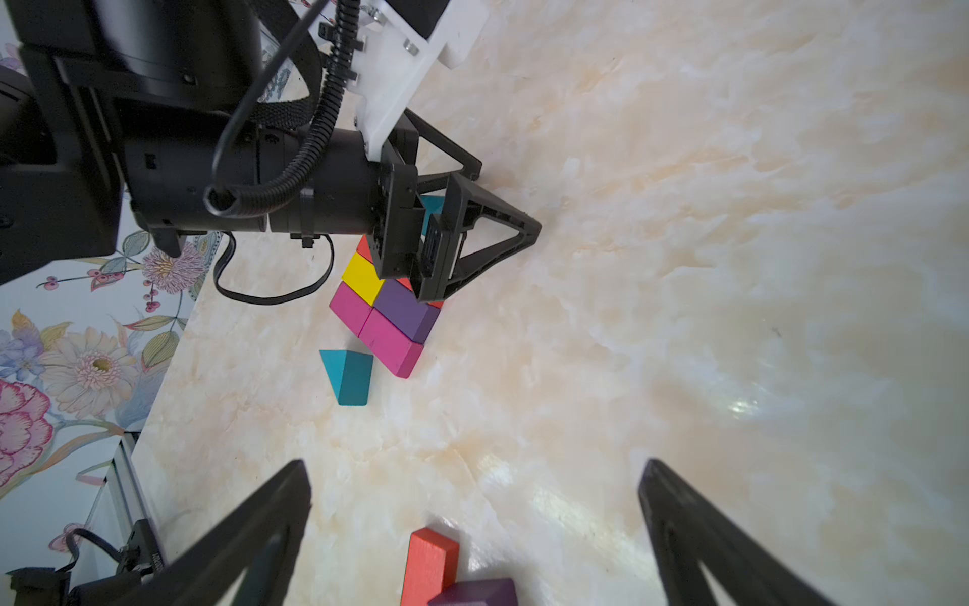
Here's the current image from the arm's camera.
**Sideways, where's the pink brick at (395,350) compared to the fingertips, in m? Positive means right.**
-0.06

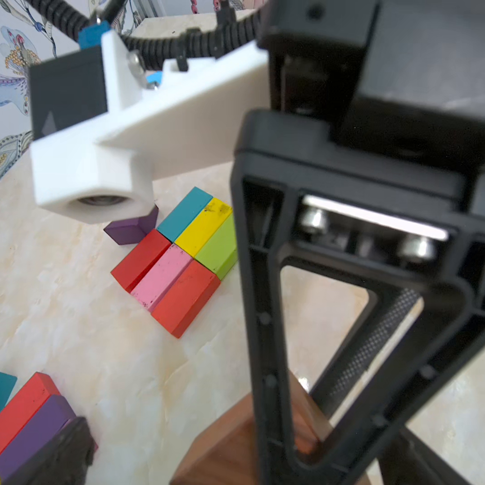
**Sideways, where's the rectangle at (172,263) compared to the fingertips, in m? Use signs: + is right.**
-0.06

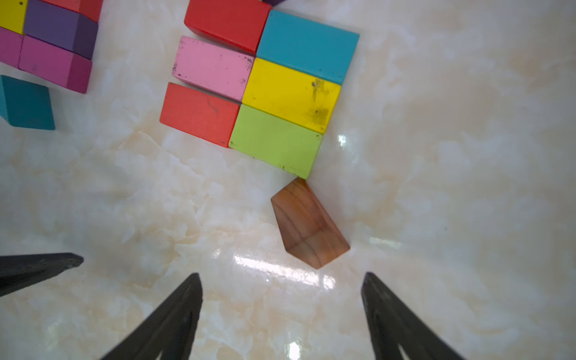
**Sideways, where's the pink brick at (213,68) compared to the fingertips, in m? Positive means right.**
-0.05

